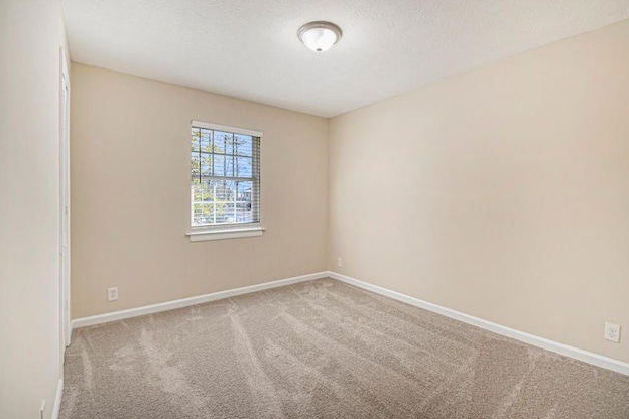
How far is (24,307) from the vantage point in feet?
3.87

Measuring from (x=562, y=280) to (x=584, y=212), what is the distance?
0.57 m

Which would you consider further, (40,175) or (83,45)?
(83,45)

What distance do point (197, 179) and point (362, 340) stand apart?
8.25ft

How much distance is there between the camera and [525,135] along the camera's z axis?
2.70 metres

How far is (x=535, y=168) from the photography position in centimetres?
266

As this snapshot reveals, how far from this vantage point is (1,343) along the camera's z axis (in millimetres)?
968

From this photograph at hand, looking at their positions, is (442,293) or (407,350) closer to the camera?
(407,350)

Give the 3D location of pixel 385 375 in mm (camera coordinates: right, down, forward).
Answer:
(499, 1169, 2205)

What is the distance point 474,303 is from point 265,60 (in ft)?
10.1

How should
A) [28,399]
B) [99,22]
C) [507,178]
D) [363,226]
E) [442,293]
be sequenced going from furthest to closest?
[363,226]
[442,293]
[507,178]
[99,22]
[28,399]

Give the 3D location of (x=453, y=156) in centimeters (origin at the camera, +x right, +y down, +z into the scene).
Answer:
(144, -55, 325)

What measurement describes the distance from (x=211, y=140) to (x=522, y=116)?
3229 mm

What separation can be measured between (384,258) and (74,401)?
3.22 m

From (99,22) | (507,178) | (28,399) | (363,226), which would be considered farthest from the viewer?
(363,226)

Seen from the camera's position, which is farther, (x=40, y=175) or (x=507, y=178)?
(x=507, y=178)

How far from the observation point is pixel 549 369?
2.30m

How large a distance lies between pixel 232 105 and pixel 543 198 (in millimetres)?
3406

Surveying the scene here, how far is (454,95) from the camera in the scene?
3220 millimetres

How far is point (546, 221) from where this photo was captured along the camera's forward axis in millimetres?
2604

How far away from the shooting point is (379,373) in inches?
87.8

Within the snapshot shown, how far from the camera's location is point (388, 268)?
3956 millimetres

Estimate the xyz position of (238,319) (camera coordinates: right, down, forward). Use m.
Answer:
(-0.77, 1.12, 3.16)
